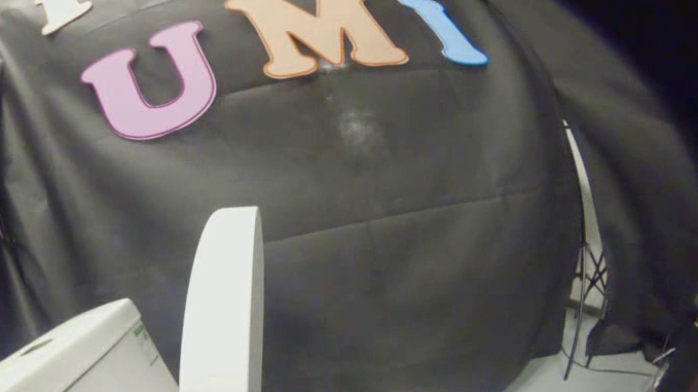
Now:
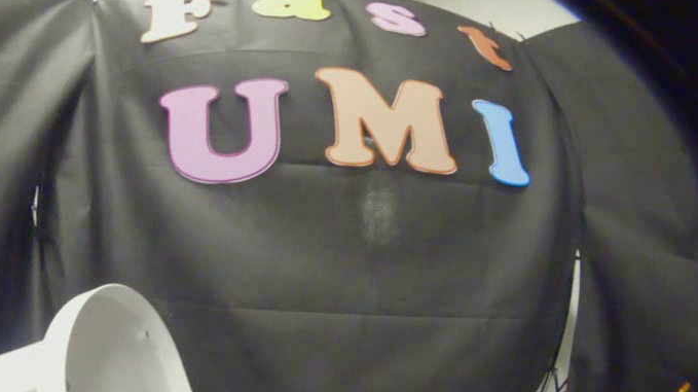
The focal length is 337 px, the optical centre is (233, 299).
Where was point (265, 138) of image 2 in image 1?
[197, 76]
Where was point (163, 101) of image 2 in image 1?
[84, 77]
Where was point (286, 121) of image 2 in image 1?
[212, 55]
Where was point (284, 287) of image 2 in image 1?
[276, 216]
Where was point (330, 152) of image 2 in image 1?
[269, 69]
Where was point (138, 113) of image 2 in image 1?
[66, 98]
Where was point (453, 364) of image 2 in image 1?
[479, 254]
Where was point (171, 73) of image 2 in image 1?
[83, 51]
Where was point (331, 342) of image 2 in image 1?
[346, 260]
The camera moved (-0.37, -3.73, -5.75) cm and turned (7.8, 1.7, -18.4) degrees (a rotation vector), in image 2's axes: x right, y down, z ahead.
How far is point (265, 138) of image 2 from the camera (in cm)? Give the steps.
Match in image 1: (197, 76)
Lens distortion: too large to triangulate
Depth by eye ≈ 67.2 cm
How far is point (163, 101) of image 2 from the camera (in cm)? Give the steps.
Match in image 1: (84, 77)
Lens distortion: too large to triangulate
Depth by eye ≈ 69.2 cm
